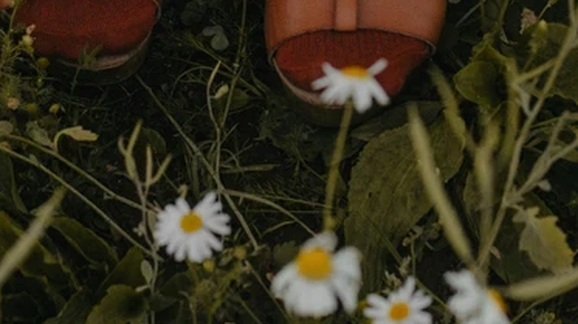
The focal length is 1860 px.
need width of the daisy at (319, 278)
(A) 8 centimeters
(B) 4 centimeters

(B) 4 centimeters

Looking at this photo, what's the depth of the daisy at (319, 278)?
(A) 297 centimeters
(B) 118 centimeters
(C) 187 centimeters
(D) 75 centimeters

(D) 75 centimeters

